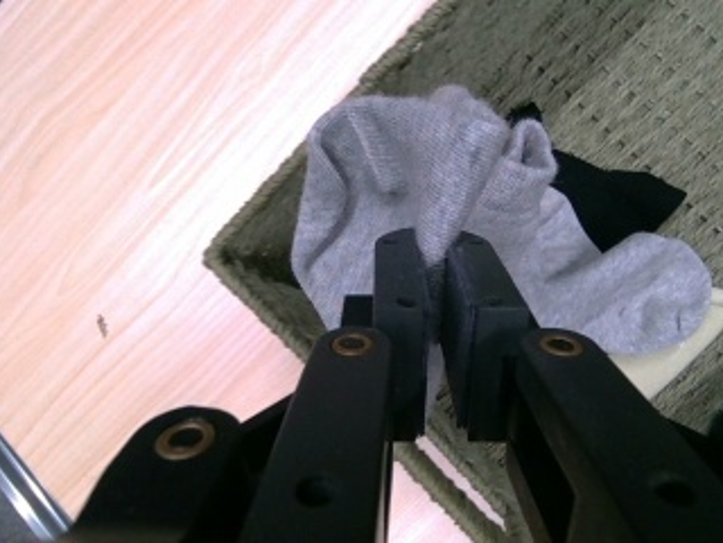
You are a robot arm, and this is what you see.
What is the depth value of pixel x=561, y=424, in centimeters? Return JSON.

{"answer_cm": 6.1}

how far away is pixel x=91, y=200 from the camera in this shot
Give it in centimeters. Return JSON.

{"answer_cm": 35.1}

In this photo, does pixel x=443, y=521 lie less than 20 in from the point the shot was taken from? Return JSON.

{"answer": true}

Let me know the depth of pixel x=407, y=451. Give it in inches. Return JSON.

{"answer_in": 7.3}

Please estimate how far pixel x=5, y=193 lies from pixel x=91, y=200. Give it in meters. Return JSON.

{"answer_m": 0.069}

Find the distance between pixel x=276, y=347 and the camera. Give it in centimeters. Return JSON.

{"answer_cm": 32.2}

